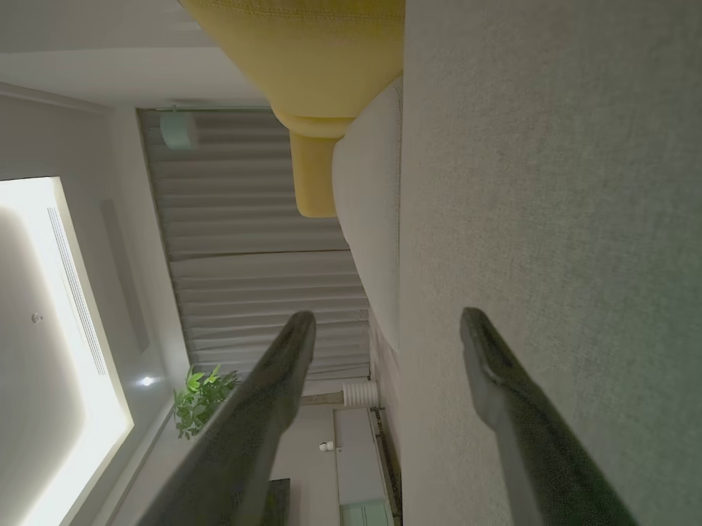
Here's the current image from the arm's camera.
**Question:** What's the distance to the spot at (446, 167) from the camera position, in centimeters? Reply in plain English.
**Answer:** In camera coordinates, the spot at (446, 167) has a depth of 25 centimeters.

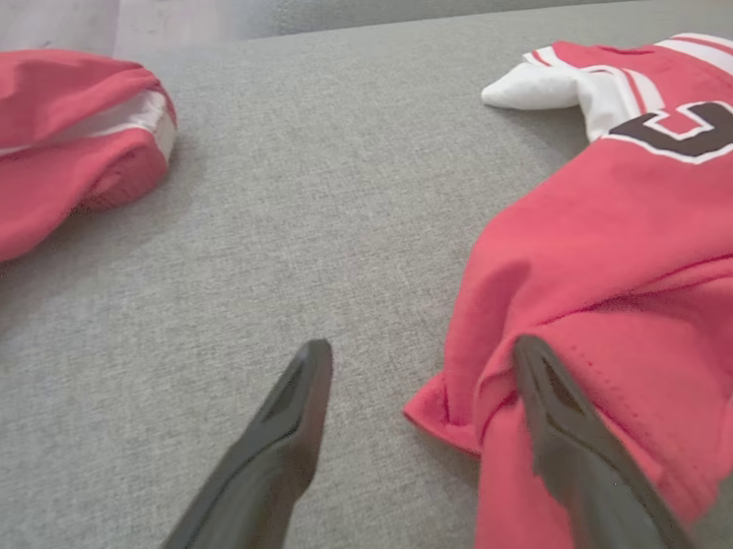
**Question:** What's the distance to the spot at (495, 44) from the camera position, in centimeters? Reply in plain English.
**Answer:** In camera coordinates, the spot at (495, 44) has a depth of 30 centimeters.

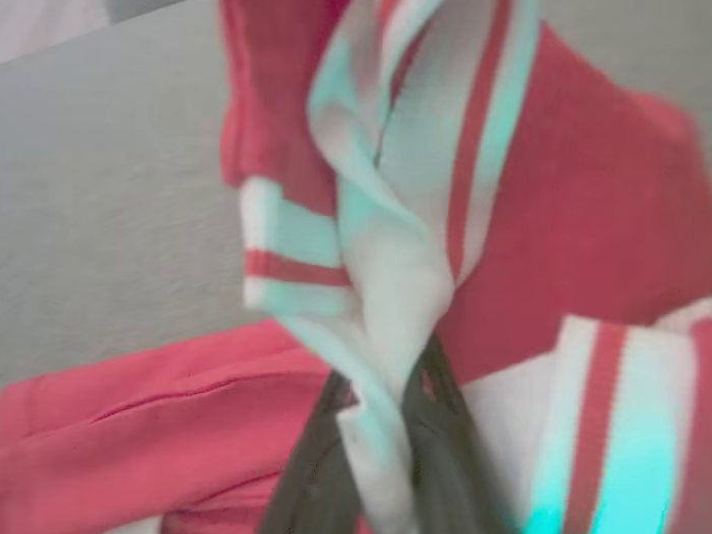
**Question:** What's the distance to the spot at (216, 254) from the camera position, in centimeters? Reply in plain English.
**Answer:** In camera coordinates, the spot at (216, 254) has a depth of 22 centimeters.

